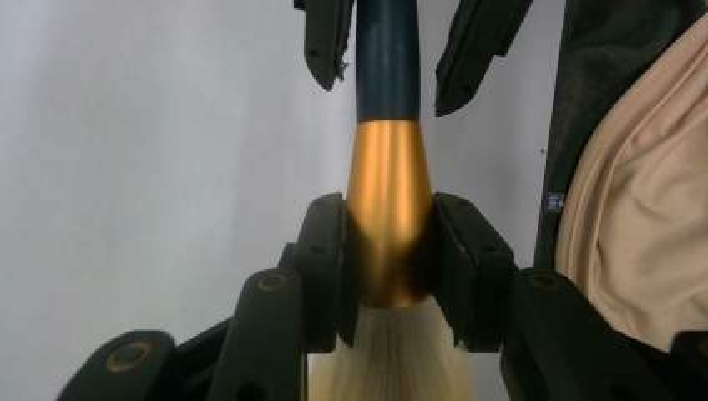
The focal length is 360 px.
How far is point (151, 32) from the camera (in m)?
0.163
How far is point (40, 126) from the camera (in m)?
0.155
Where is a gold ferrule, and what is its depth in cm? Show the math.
Location: (389, 194)
Edges: (389, 121), (389, 308)
Size in pixels = 308 − 121 = 187 px
Physical size ≈ 4.2 cm
Distance from the camera = focal length × physical size / size in pixels = 360 × 4.2 / 187 = 8.1 cm
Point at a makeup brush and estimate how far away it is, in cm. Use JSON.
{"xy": [401, 363], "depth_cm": 7.7}
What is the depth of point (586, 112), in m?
0.224
